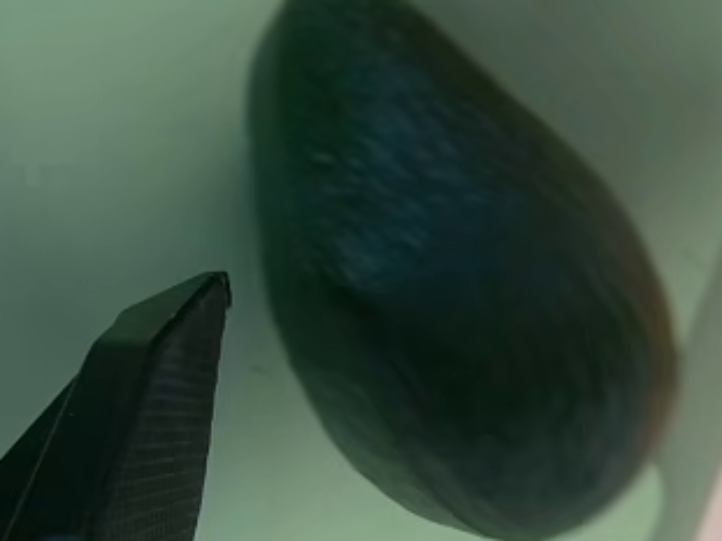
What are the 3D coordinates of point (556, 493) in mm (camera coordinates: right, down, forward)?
(30, 34, 140)

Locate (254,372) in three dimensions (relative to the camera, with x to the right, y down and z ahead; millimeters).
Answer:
(-19, 18, 168)

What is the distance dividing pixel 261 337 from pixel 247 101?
0.04m

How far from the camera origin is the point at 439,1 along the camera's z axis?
164 mm

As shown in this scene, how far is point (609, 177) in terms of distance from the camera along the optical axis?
17.5 centimetres

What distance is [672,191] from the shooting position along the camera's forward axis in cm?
17.9

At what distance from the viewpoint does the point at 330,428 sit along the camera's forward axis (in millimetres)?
161

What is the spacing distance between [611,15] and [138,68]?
0.09 meters

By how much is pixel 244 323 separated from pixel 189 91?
0.04 m

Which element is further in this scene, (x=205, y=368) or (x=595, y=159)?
(x=595, y=159)

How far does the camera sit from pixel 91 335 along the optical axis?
0.16 metres

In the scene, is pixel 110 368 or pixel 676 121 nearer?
pixel 110 368

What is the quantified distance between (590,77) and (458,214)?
0.06 metres

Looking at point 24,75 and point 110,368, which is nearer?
point 110,368

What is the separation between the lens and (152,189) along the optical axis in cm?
16.2

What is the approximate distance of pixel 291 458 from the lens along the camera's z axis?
0.17 meters

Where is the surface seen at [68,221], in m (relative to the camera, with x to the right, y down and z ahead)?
(-0.050, -0.008, 0.160)

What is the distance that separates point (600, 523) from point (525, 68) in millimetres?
94

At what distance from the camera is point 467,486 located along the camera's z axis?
0.14 metres

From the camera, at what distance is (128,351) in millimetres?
106
